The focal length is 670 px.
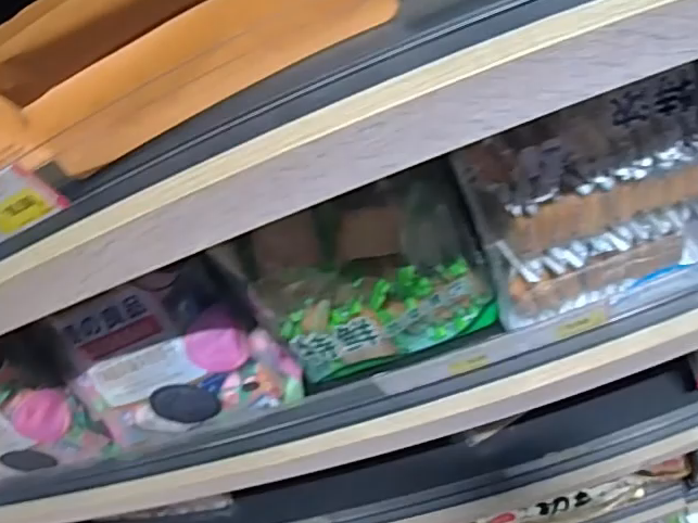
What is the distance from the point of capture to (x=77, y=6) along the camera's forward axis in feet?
0.764

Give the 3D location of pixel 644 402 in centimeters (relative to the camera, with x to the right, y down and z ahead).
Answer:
(32.7, 15.1, 67.1)

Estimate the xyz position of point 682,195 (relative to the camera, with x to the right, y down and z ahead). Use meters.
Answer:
(0.207, -0.041, 0.375)

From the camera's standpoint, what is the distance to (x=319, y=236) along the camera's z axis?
0.401m

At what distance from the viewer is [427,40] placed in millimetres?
265

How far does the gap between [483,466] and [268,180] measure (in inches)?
21.45

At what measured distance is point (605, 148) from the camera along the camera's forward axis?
0.350 meters

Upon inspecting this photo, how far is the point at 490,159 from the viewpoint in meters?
0.348

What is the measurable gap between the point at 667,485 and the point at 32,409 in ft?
2.867

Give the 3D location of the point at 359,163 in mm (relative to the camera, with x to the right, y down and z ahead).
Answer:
(4, -40, 269)

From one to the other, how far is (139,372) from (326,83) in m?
0.277

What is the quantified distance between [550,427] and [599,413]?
0.186 ft

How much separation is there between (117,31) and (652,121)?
0.895 feet

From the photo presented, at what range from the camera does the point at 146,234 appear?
11.13 inches

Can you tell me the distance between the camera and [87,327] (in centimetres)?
43.9

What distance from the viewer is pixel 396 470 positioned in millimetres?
739

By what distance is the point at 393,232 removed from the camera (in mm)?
410
